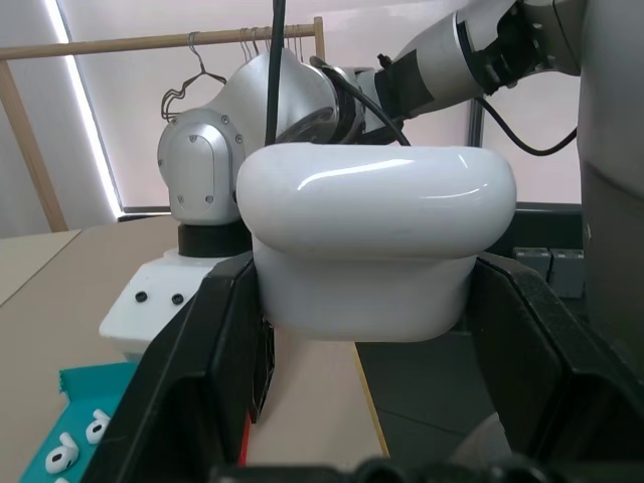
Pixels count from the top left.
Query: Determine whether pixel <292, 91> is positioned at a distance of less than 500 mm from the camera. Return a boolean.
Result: true
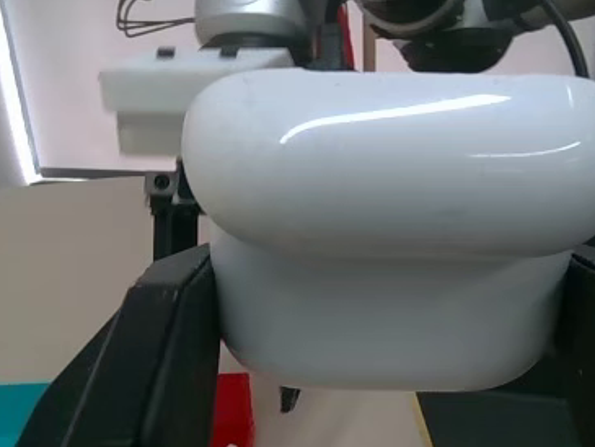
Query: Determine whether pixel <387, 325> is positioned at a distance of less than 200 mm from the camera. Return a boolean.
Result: true
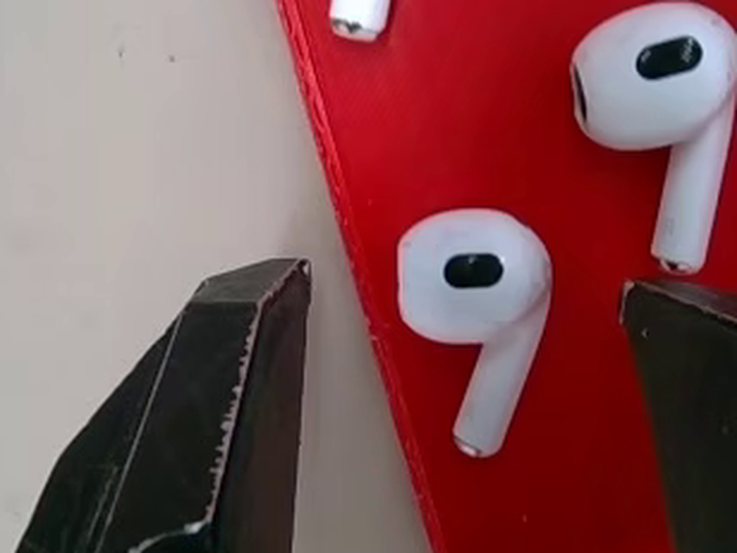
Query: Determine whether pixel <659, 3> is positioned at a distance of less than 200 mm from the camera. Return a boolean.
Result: true
